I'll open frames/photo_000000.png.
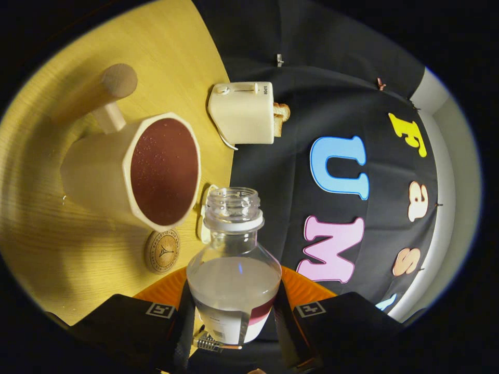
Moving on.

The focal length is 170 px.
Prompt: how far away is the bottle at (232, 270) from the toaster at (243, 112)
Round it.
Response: Around 36 centimeters

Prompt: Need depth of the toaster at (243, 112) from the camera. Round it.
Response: Around 34 centimeters

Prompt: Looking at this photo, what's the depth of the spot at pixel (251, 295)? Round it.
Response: Around 7 centimeters

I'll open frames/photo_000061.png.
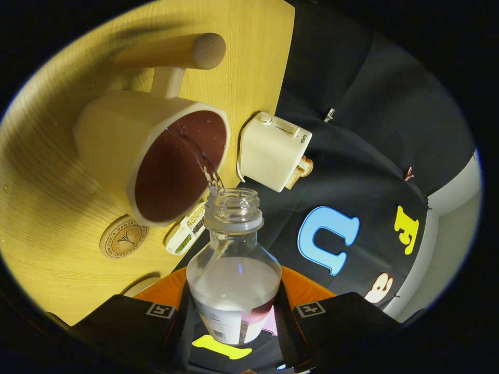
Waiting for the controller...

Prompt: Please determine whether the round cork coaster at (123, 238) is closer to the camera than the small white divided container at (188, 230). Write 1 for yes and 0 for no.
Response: 1

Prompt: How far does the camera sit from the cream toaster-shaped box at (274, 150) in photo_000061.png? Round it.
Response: Around 37 centimeters

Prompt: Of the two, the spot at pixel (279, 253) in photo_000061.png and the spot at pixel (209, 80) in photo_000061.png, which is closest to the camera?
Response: The spot at pixel (209, 80) in photo_000061.png

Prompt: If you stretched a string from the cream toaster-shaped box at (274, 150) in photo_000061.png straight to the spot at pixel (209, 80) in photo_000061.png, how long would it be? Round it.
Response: Around 23 centimeters

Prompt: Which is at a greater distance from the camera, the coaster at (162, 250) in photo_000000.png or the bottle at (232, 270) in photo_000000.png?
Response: The coaster

